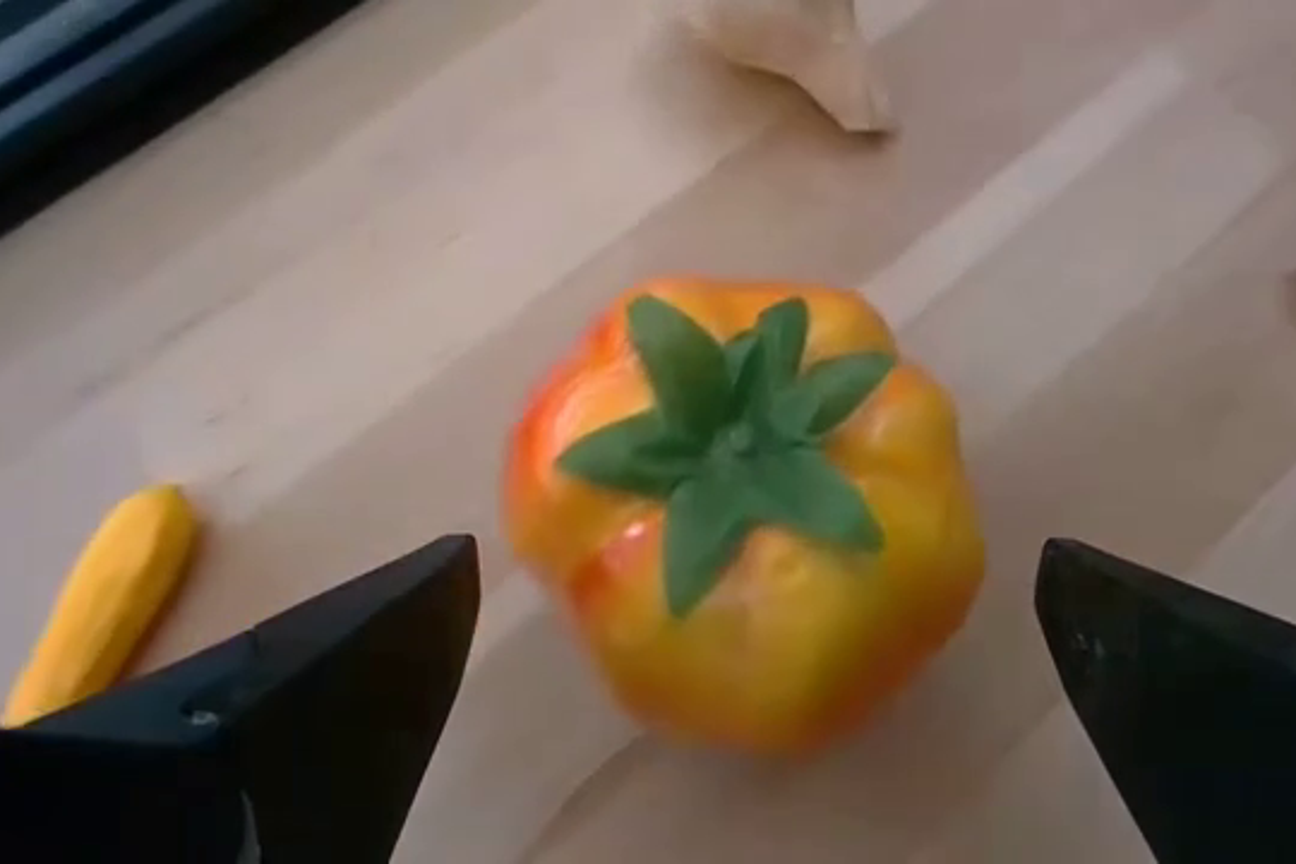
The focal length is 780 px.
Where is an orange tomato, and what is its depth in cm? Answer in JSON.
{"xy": [742, 529], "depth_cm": 10.5}
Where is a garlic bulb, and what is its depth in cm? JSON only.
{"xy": [790, 37], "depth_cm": 17.1}
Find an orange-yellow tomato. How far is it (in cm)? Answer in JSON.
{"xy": [759, 673], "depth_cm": 10.5}
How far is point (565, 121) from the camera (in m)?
0.192
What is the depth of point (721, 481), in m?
0.107
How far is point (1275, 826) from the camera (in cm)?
6.7
